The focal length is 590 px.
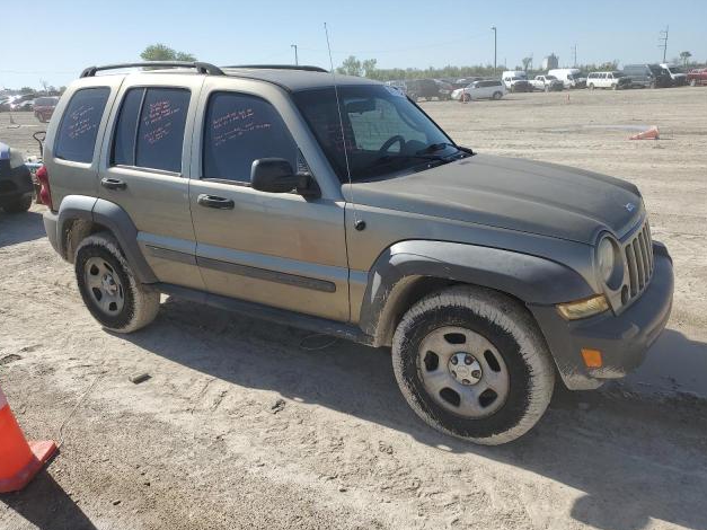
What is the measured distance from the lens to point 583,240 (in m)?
2.82

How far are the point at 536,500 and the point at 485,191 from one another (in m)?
1.59

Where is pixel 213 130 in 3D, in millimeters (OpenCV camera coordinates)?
(-913, -880, 3880)

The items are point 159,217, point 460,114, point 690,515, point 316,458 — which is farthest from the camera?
point 460,114

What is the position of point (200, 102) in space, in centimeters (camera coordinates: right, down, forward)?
(-102, -108, 395)

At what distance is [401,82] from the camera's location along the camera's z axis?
44873 mm

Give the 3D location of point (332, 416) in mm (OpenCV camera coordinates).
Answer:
(-129, 915, 3584)

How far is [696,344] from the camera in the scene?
13.8ft

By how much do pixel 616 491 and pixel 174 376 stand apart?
284 cm

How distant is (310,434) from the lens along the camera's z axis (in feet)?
11.2

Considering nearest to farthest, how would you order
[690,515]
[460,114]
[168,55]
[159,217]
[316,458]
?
[690,515], [316,458], [159,217], [460,114], [168,55]

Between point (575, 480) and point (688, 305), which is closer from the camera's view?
point (575, 480)

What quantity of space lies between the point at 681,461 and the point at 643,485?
307mm

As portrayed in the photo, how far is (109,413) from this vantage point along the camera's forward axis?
3690 millimetres

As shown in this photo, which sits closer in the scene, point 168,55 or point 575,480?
point 575,480

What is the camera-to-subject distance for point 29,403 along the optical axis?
12.6 ft

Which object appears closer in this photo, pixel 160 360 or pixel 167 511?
pixel 167 511

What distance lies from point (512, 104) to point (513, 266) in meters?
33.8

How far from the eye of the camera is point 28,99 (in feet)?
181

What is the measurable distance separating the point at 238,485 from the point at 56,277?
432 cm

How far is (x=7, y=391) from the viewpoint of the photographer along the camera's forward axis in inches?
158

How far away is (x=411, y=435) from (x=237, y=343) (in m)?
1.76

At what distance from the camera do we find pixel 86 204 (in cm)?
456
